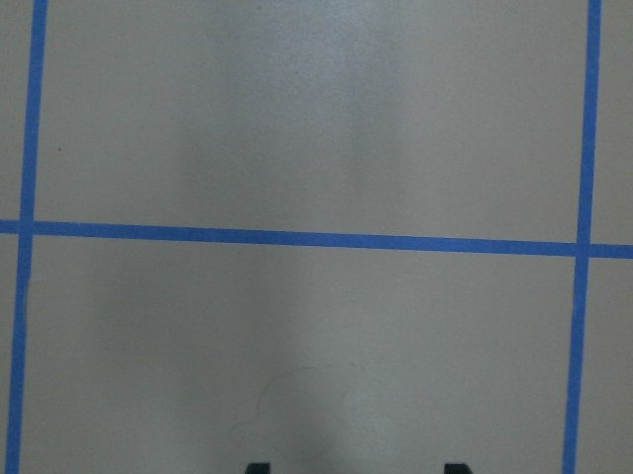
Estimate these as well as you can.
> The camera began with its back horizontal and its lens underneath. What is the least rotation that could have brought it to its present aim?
1 degree.
